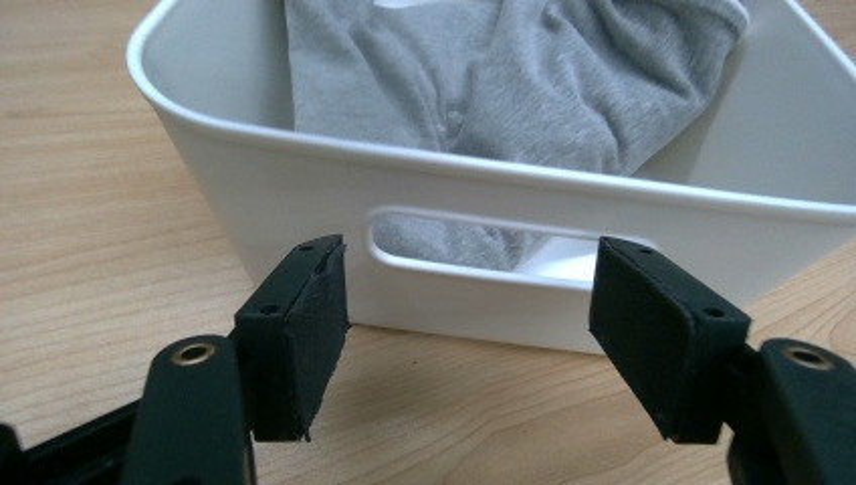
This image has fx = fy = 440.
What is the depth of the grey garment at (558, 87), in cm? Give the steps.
Physical size ~ 16.9 cm
Endpoints: (293, 87), (715, 87)
Size in pixels = 715 - 293 = 422 px
Depth = focal length * physical size / size in pixels = 440 * 16.9 / 422 = 17.6 cm
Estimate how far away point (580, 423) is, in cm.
15.5
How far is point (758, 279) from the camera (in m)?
0.103
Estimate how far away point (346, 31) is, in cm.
16.4
